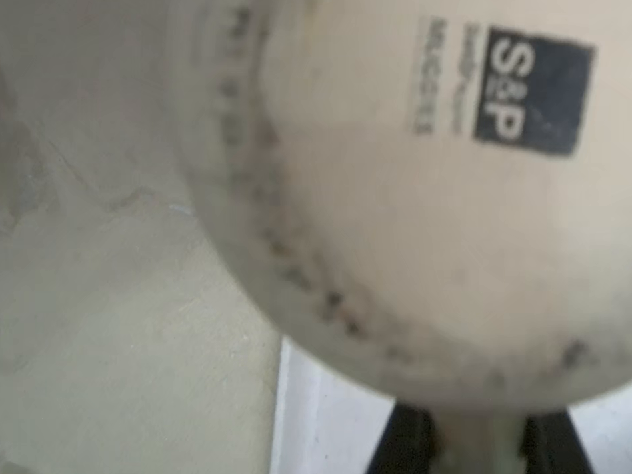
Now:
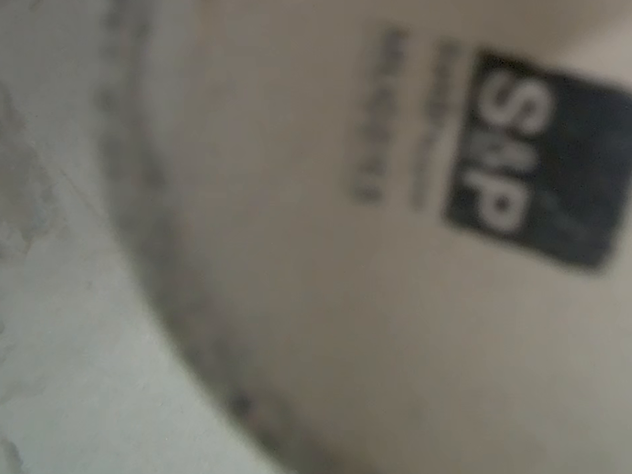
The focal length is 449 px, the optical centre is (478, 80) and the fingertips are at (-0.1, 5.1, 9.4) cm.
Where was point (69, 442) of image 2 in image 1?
[49, 417]
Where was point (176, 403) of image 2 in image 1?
[163, 366]
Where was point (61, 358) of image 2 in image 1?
[45, 331]
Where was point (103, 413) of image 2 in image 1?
[86, 384]
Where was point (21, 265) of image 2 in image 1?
[6, 240]
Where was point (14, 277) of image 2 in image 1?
out of view
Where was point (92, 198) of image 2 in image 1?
[84, 171]
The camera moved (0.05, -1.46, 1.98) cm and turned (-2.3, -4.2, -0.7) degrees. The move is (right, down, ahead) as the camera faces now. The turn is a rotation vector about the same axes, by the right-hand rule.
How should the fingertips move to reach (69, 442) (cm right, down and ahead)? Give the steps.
Match in image 1: (49, 417)
Lens distortion: small
With the camera's turn undone = (49, 417) rotated by (2.3, 4.2, 0.7) degrees = (115, 365)
Disparity in y = 365 - 442 = -77 px
Pixels from centre = 365 - 80 = 285 px
Depth = (focal length · move down - pixels from centre · move ahead) / disparity = (449 · (-1.46) - 285 · 1.98) / (-77) = (-655.54 - 564.3) / (-77) = -1219.84 / (-77) = 15.8 cm
Right of the camera ≈ -14.4 cm
Down from the camera ≈ 12.0 cm
Offset = (right, down, depth) - fingertips = (-14.4, 12.0, 15.8) - (-0.1, 5.1, 9.4) = (-14.3, 6.9, 6.4) cm
Would closing now pinch that exact spot? no
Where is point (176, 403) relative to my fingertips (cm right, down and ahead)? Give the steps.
Match in image 1: (163, 366)
Lens distortion: small
With the camera's turn undone = (163, 366) rotated by (2.3, 4.2, 0.7) degrees = (213, 326)
Disparity in y = 326 - 403 = -77 px
Pixels from centre = 326 - 80 = 246 px
Depth = (focal length · move down - pixels from centre · move ahead) / disparity = (449 · (-1.46) - 246 · 1.98) / (-77) = (-655.54 - 487.08) / (-77) = -1142.62 / (-77) = 14.8 cm
Right of the camera ≈ -10.0 cm
Down from the camera ≈ 10.0 cm
Offset = (right, down, depth) - fingertips = (-10.0, 10.0, 14.8) - (-0.1, 5.1, 9.4) = (-9.9, 4.9, 5.4) cm
Would closing now pinch that exact spot? no
